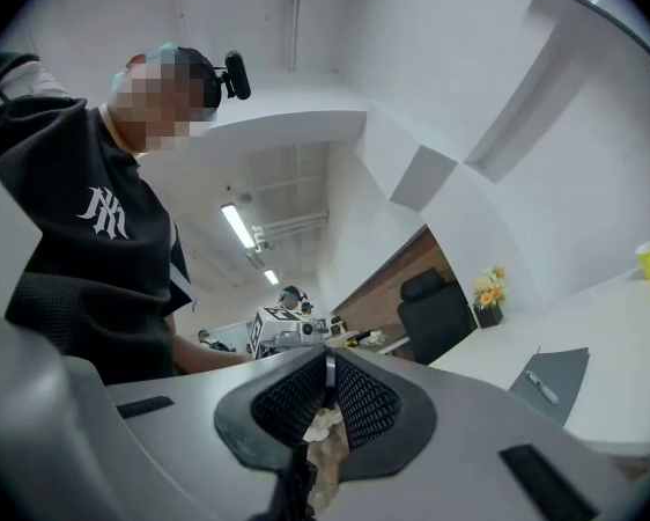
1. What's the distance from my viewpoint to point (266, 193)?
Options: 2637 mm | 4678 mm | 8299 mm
2637 mm
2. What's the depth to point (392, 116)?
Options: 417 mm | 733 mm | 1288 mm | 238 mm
733 mm
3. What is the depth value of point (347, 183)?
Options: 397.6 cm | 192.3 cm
192.3 cm
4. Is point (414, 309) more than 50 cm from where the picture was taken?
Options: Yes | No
Yes
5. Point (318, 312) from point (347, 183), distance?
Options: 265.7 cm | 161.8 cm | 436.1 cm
436.1 cm
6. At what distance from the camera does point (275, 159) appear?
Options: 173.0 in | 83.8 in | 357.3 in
83.8 in
